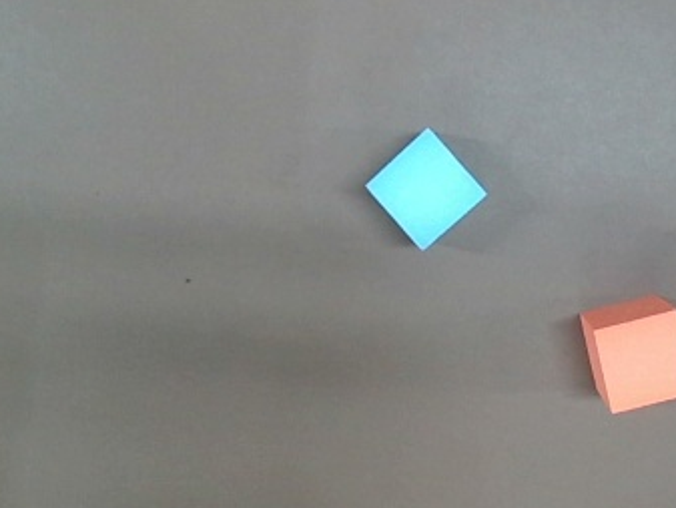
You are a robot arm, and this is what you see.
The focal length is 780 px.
1. Suppose the robot picks up the blue cube at x=424, y=189, then the neighbour cube at x=636, y=350. Which way does its hand move between the picks, right or left?
right
2. In which direction, left or right, would the neighbour cube at x=636, y=350 travel across the frame if it were brought toward the middle?
left
